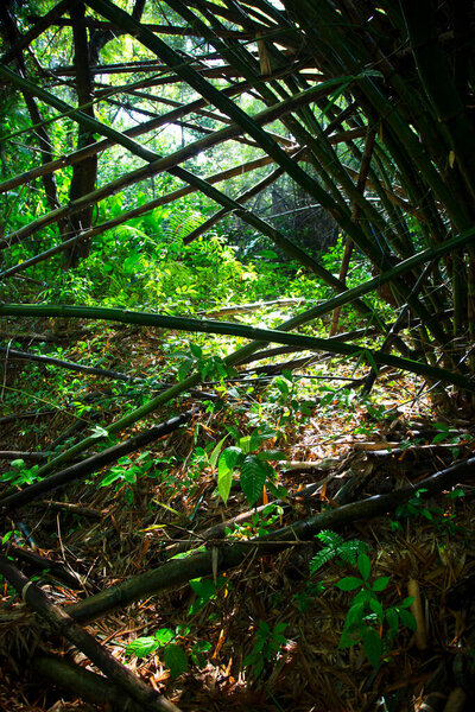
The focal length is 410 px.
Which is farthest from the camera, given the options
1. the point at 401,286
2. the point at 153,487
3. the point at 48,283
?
the point at 48,283

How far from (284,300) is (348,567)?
1.33 metres

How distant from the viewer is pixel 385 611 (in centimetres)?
90

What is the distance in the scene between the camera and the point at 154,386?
185 cm

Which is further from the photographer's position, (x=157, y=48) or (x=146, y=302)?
(x=146, y=302)

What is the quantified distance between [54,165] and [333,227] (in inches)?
170

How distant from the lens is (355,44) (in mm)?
978

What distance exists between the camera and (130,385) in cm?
192

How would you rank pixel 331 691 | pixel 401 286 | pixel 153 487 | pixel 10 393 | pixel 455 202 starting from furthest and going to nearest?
1. pixel 10 393
2. pixel 153 487
3. pixel 401 286
4. pixel 455 202
5. pixel 331 691

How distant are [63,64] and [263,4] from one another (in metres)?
3.36

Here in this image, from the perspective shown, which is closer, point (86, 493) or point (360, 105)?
point (360, 105)

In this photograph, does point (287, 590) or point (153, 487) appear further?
point (153, 487)

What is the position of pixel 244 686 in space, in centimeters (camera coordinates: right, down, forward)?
(1, 74, 92)

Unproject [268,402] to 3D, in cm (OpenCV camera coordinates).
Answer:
(13, 19, 167)

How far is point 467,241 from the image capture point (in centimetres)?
91

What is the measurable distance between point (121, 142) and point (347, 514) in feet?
3.96

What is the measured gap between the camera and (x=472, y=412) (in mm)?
1438

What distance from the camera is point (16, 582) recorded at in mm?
1066

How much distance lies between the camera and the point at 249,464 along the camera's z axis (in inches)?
36.5

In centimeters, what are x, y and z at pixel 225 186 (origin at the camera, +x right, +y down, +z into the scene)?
(-22, -299, 721)

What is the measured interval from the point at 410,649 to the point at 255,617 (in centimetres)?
37

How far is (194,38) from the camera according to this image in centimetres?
214

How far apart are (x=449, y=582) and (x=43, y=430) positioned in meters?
1.77
